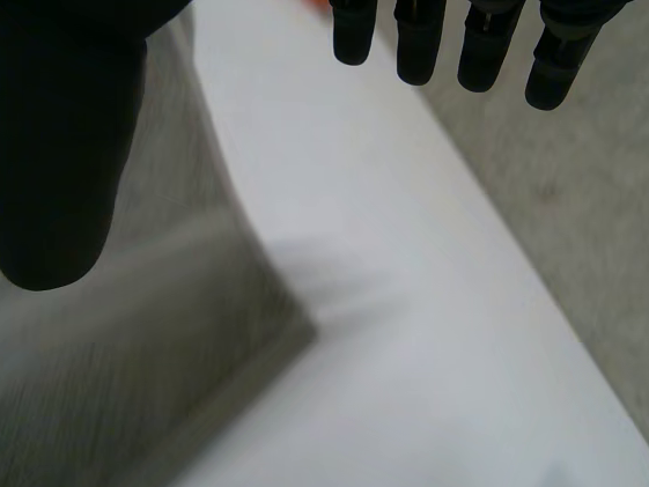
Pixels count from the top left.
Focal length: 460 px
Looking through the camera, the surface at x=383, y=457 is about 27.7 cm away.
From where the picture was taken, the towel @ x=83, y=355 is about 21.0 cm away.
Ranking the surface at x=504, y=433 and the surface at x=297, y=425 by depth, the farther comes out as the surface at x=504, y=433.
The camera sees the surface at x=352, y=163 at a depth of 44.3 cm.
